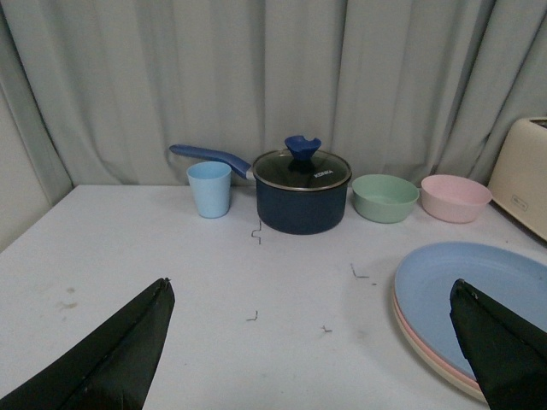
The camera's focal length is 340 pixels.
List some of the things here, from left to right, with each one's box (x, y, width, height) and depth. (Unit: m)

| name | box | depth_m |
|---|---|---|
| gray curtain | [0, 0, 547, 184] | 0.597 |
| dark blue saucepan | [170, 136, 181, 99] | 0.523 |
| light blue cup | [186, 161, 46, 58] | 0.569 |
| green bowl | [352, 174, 68, 50] | 0.661 |
| blue plate | [395, 243, 152, 136] | 0.452 |
| pink bowl | [421, 175, 71, 48] | 0.661 |
| cream toaster | [488, 118, 59, 122] | 0.586 |

